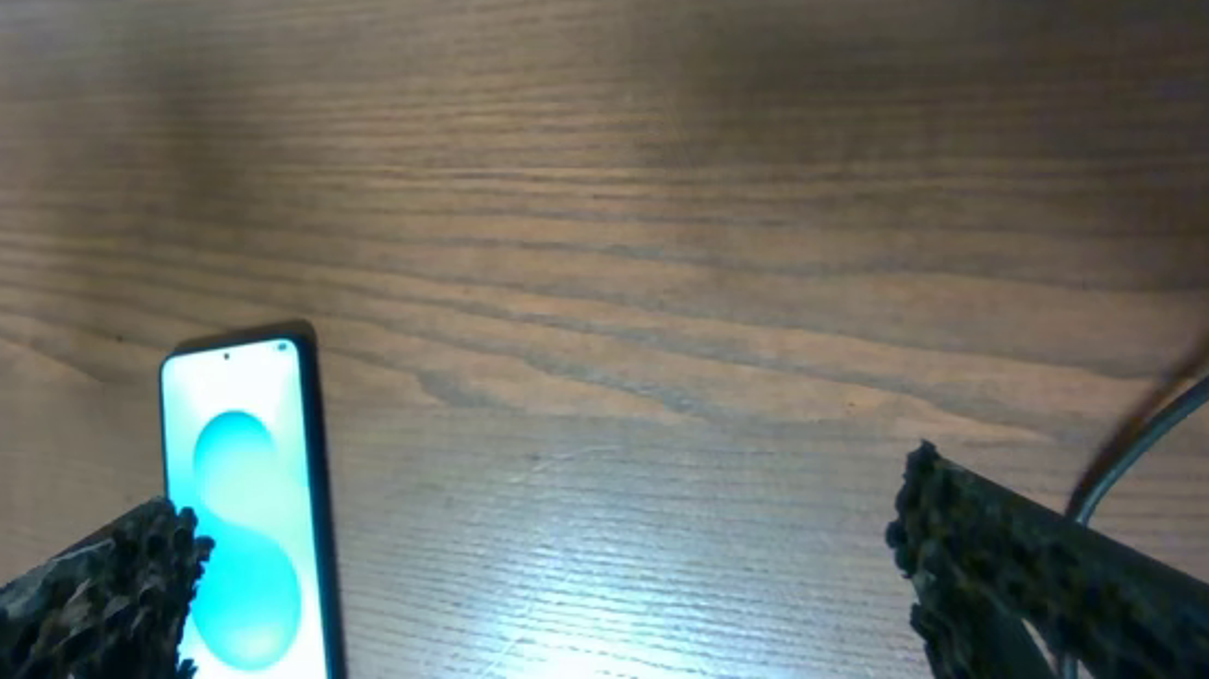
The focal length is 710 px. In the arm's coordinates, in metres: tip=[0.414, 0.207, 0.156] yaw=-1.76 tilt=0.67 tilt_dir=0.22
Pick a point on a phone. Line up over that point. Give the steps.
Phone: pixel (241, 376)
Where the gripper would land: (659, 459)
Gap right in the image ≈ -0.169 m
Gap up in the image ≈ 0.030 m
Image right, in the arm's axes = (cos(yaw), sin(yaw)) = (cos(-1.76), sin(-1.76)) = (-0.188, -0.982)
Image up, in the arm's axes = (-sin(yaw), cos(yaw)) = (0.982, -0.188)
Move = gap right * image right + gap up * image up = -0.169 * (-0.188, -0.982) + 0.030 * (0.982, -0.188) = (0.061, 0.160) m
New position = tip + move = (0.414, 0.207) + (0.061, 0.160) = (0.475, 0.367) m
Length of the move = sqrt(0.061^2 + 0.160^2) = 0.171 m
Lined up already (within 0.02 m)? 0.171 >= 0.02, so no
